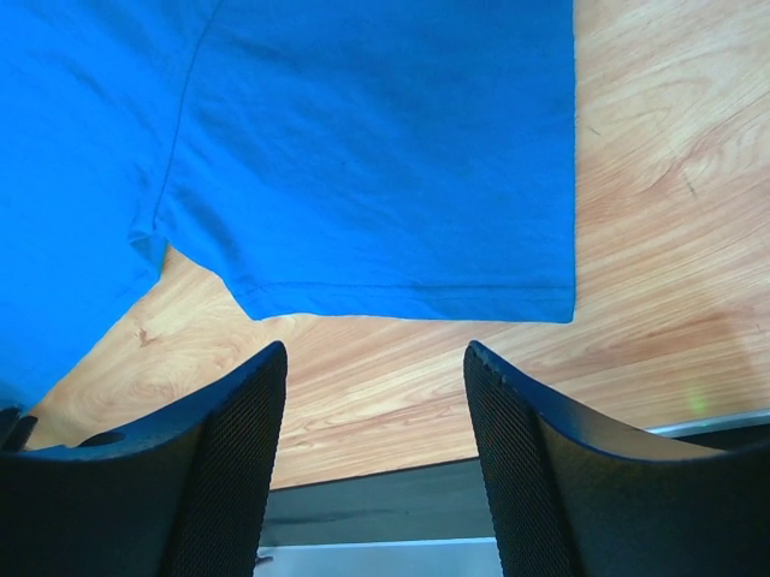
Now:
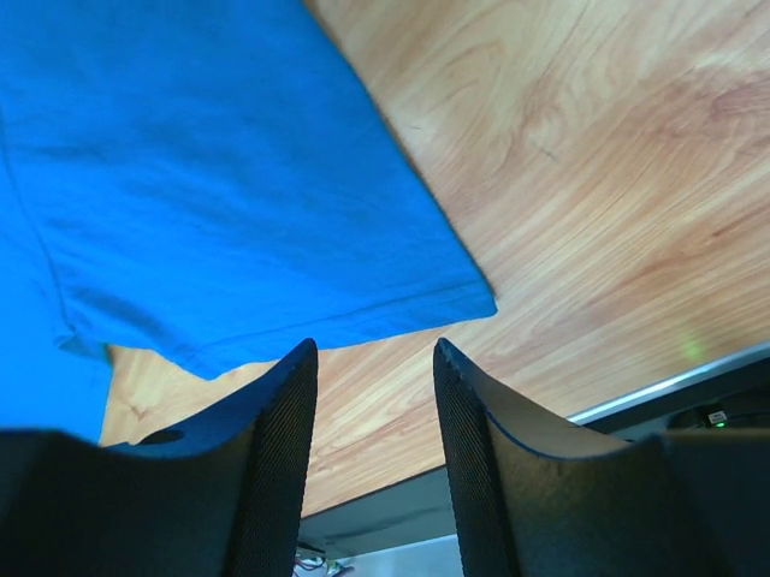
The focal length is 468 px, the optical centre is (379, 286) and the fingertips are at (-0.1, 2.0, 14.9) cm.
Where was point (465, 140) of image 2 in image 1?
[631, 156]
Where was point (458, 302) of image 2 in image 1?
[543, 302]
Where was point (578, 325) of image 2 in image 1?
[629, 352]
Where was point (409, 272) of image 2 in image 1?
[514, 262]
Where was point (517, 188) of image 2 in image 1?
[650, 212]
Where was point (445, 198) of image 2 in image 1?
[584, 203]
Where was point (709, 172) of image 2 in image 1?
out of view
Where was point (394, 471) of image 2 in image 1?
[373, 462]
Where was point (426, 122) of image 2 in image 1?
[608, 130]
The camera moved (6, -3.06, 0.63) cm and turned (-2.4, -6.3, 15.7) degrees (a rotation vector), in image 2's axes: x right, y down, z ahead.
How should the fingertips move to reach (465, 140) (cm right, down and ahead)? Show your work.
Match in image 1: (631, 156)
Lens distortion: small
Without the rotation = (631, 156) rotated by (2.4, 6.3, -15.7) degrees = (653, 49)
Shift in x = 653 − 465 = 188 px
Pixels from centre = 653 − 379 = 274 px
Depth = (focal length × move right − pixels from centre × move ahead) ÷ shift = (468 × 6 − 274 × 0.63) ÷ 188 = (2808 − 172.62) ÷ 188 = 2635.38 ÷ 188 = 14.0 cm
Right of the camera = (x − centre x) × depth ÷ focal length = (465 − 379) × 14.0 ÷ 468 = 2.6 cm
Down from the camera = (y − centre y) × depth ÷ focal length = (140 − 286) × 14.0 ÷ 468 = -4.4 cm
Offset = (right, down, depth) − fingertips = (2.6, -4.4, 14.0) − (-0.1, 2.0, 14.9) = (2.7, -6.4, -0.9) cm
Would the fingertips close on that exact spot? no
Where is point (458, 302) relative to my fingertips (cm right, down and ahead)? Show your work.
Match in image 1: (543, 302)
Lens distortion: small
Without the rotation = (543, 302) rotated by (2.4, 6.3, -15.7) degrees = (598, 229)
Shift in x = 598 − 458 = 140 px
Pixels from centre = 598 − 379 = 219 px
Depth = (focal length × move right − pixels from centre × move ahead) ÷ shift = (468 × 6 − 219 × 0.63) ÷ 140 = (2808 − 137.97) ÷ 140 = 2670.03 ÷ 140 = 19.1 cm
Right of the camera = (x − centre x) × depth ÷ focal length = (458 − 379) × 19.1 ÷ 468 = 3.2 cm
Down from the camera = (y − centre y) × depth ÷ focal length = (302 − 286) × 19.1 ÷ 468 = 0.7 cm
Offset = (right, down, depth) − fingertips = (3.2, 0.7, 19.1) − (-0.1, 2.0, 14.9) = (3.3, -1.3, 4.2) cm
Would the fingertips close on that exact spot? no
